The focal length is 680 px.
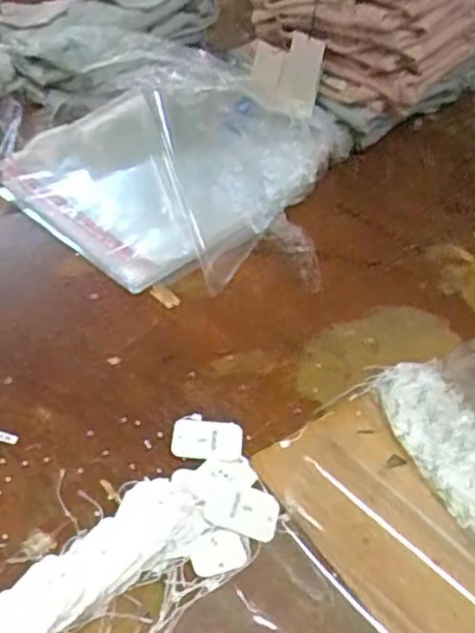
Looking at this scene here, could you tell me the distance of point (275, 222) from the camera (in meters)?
0.85

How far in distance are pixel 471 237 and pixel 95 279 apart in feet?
1.63

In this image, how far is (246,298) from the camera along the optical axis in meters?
0.82

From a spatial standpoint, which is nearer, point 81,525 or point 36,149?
point 81,525

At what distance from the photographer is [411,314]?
0.82 meters

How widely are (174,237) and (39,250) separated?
17.0 cm

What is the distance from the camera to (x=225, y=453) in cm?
66.7

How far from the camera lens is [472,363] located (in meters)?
0.64

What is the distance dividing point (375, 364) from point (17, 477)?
400 millimetres

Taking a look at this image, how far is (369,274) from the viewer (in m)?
0.85

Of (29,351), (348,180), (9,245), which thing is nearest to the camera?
(29,351)

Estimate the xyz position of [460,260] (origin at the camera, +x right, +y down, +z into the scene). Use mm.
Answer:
(288, -71, 892)

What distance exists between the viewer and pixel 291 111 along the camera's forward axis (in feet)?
3.08

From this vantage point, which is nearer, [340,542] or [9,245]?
[340,542]

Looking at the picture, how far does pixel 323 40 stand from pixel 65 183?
38.8cm

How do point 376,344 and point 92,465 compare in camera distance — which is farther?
point 376,344

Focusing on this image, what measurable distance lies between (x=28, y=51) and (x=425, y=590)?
0.88 meters

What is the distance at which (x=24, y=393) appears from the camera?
0.71 meters

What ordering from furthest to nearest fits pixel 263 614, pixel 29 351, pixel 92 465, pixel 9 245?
pixel 9 245, pixel 29 351, pixel 92 465, pixel 263 614

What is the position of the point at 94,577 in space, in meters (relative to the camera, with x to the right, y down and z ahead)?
(-0.120, 0.219, 0.548)

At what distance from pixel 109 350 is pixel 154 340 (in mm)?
52

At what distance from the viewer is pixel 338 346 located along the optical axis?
78.3 centimetres

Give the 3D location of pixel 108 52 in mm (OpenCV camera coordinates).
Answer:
(-176, -357, 962)
